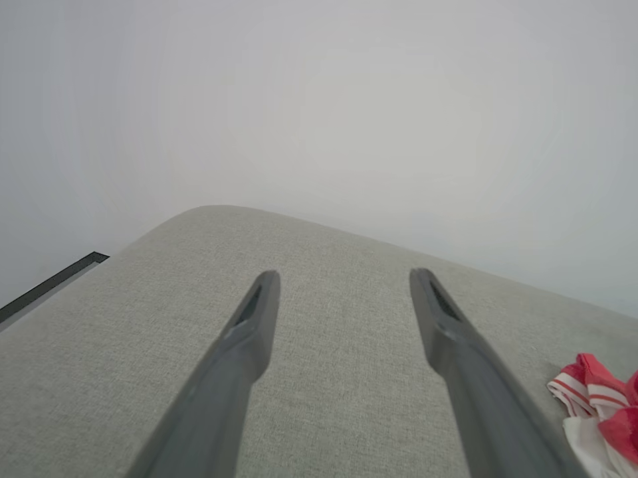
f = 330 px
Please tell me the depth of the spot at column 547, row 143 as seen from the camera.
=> Roughly 20.6 inches.
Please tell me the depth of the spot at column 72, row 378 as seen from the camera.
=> Roughly 9.2 inches.
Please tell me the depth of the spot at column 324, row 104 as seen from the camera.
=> Roughly 22.3 inches.
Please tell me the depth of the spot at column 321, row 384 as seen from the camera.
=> Roughly 9.8 inches.
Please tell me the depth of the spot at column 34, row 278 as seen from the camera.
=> Roughly 26.6 inches.
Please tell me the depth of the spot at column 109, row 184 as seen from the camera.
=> Roughly 28.7 inches.
